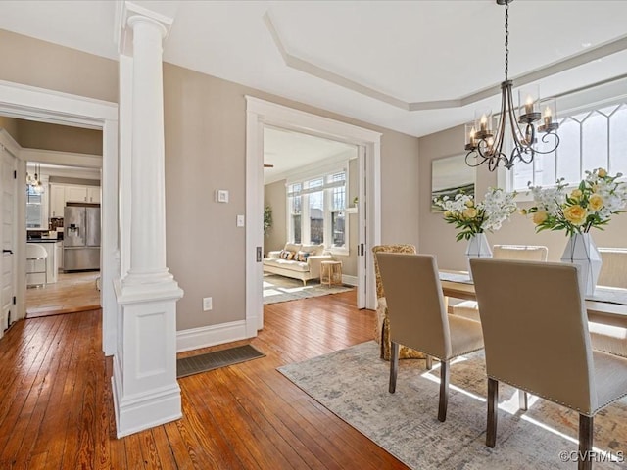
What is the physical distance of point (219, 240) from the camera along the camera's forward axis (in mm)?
3045

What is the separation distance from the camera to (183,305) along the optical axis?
2852mm

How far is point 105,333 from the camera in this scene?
277 centimetres

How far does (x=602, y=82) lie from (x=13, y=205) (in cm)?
639

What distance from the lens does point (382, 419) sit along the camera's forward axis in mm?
1830

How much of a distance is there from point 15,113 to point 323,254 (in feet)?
17.6

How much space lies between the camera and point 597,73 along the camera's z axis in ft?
9.66

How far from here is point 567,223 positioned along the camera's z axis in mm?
1711

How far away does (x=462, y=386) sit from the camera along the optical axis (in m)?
2.21

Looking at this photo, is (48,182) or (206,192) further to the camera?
(48,182)

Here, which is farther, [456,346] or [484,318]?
[456,346]

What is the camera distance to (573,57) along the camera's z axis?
9.31ft

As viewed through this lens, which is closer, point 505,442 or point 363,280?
point 505,442

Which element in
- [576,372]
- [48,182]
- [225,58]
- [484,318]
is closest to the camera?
[576,372]

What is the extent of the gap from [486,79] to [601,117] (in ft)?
4.00

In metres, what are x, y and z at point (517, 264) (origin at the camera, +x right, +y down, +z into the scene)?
(0.86, 0.13, 1.32)

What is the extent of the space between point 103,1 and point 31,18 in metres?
0.62

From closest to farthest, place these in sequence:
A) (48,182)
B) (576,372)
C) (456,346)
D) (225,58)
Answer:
1. (576,372)
2. (456,346)
3. (225,58)
4. (48,182)

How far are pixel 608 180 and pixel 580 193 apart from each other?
0.13 meters

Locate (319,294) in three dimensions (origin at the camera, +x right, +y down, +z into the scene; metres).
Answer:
(0.11, 1.04, 5.48)

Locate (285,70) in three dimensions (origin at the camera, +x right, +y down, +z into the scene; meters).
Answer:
(-0.26, -1.52, 2.89)

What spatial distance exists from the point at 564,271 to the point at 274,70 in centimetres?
272

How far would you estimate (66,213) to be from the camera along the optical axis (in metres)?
7.95
